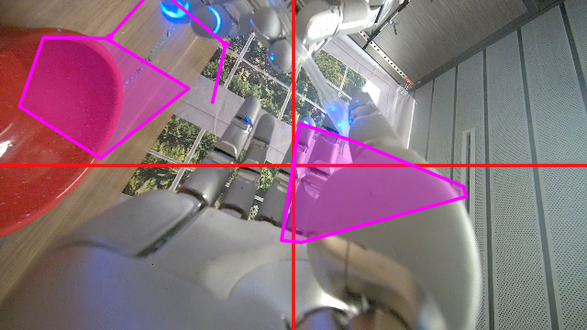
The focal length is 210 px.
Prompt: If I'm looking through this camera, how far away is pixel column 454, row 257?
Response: I'd say 4.8 cm.

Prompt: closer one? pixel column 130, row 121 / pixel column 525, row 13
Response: Pixel column 130, row 121 sits closer.

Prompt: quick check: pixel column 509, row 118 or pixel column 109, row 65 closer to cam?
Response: It looks like pixel column 109, row 65 is nearer.

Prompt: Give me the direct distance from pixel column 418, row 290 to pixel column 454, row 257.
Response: Looks like 1.1 cm.

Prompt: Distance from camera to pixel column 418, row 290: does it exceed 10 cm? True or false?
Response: False.

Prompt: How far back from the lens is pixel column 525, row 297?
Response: Estimated at 91.9 cm.

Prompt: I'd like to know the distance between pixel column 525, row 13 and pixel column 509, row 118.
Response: About 84.1 cm apart.

